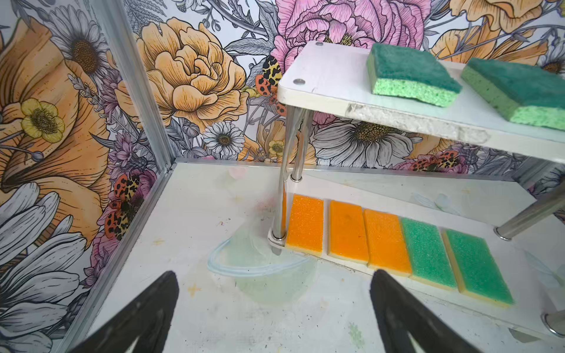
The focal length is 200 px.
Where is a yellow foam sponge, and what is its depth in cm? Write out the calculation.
Position in the image: (348, 238)
Opposite edges: (348, 260), (350, 204)
Size in the image = sqrt((350 - 348)^2 + (260 - 204)^2) = 56 px
Physical size: about 11.4 cm
Depth = focal length * physical size / size in the image = 200 * 11.4 / 56 = 40.7 cm
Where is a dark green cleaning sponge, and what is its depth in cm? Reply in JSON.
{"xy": [407, 74], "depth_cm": 17.8}
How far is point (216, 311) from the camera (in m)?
0.36
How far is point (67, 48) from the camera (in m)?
0.33
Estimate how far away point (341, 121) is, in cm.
57.4
